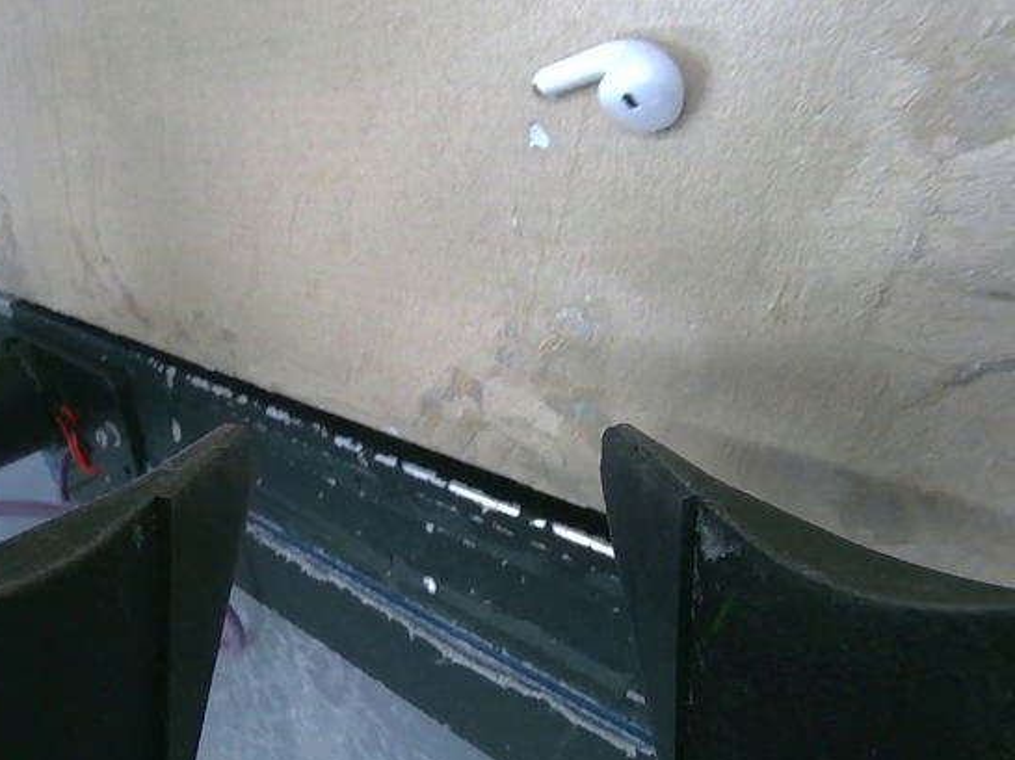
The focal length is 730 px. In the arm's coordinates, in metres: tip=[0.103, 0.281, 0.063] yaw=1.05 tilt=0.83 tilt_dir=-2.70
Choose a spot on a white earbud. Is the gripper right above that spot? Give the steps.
White earbud: at (625, 80)
Spot straight below the gripper: (566, 359)
Offset right in the image ~ 0.015 m
Offset up in the image ~ 0.067 m
Image right, in the arm's axes = (cos(yaw), sin(yaw)) = (cos(1.05), sin(1.05)) = (0.498, 0.867)
Image up, in the arm's axes = (-sin(yaw), cos(yaw)) = (-0.867, 0.498)
Move = offset right * image right + offset up * image up = 0.015 * (0.498, 0.867) + 0.067 * (-0.867, 0.498) = (-0.051, 0.046) m
New position = tip + move = (0.103, 0.281) + (-0.051, 0.046) = (0.052, 0.327) m
Length of the move = sqrt((-0.051)**2 + 0.046**2) = 0.069 m
Lined up (within 0.02 m)? 0.069 >= 0.02, so no
